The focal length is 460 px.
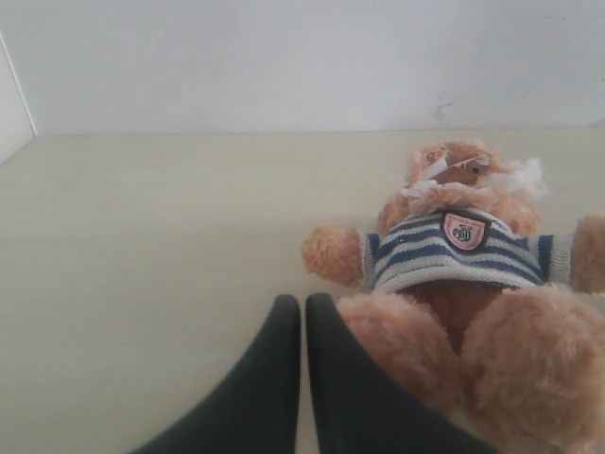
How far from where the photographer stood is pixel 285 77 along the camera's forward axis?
0.632 m

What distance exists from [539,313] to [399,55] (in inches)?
18.99

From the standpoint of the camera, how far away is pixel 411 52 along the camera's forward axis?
1.987ft

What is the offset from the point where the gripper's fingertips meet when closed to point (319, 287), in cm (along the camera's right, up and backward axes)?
(1.4, -3.8, -28.2)

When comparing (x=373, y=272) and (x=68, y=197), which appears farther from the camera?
(x=68, y=197)

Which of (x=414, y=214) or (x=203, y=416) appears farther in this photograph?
(x=414, y=214)

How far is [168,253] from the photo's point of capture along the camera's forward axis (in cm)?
45.0

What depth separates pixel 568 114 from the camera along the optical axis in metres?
0.643

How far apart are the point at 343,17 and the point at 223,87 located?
0.185 meters

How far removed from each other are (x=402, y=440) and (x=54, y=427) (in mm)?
316

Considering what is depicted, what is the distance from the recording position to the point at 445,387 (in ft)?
0.701

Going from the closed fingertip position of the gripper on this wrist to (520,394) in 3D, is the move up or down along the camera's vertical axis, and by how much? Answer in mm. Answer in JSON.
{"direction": "down", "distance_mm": 44}

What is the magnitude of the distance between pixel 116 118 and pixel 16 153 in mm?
144

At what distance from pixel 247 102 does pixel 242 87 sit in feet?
0.074

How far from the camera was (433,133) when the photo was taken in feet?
2.170

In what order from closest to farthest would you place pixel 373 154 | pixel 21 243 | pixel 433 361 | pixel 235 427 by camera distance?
pixel 235 427
pixel 433 361
pixel 21 243
pixel 373 154

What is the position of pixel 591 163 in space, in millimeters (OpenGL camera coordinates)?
(351, 52, -569)

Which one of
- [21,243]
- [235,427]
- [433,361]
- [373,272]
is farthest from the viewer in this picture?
[21,243]

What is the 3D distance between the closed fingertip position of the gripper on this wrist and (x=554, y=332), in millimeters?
119

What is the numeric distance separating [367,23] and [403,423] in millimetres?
589

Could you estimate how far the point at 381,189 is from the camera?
537 millimetres

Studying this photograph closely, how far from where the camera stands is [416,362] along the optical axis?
0.686 feet

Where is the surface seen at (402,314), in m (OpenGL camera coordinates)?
(0.049, -0.052, -0.225)

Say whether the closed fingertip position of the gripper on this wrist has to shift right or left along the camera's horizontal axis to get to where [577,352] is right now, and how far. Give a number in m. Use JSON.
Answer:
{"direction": "right", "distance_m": 0.103}

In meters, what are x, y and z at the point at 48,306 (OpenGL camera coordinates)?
(-0.211, -0.085, -0.394)

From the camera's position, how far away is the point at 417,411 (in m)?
0.067

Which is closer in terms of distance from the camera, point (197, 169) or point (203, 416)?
point (203, 416)
